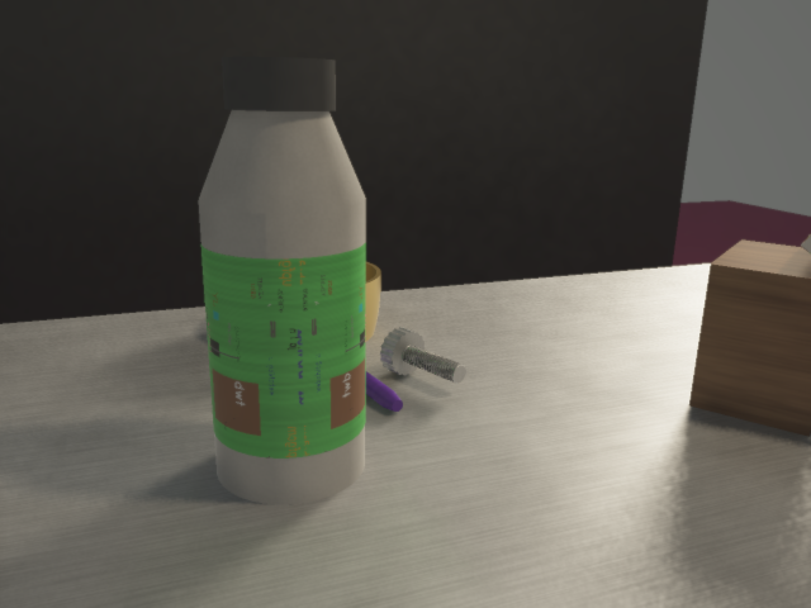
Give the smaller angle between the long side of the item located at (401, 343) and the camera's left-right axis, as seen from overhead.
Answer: 47 deg
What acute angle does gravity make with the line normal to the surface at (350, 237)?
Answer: 90 deg
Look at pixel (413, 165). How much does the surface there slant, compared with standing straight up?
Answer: 0 deg
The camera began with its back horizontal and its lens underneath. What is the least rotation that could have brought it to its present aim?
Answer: 73 deg
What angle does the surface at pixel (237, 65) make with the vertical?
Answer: 0 deg
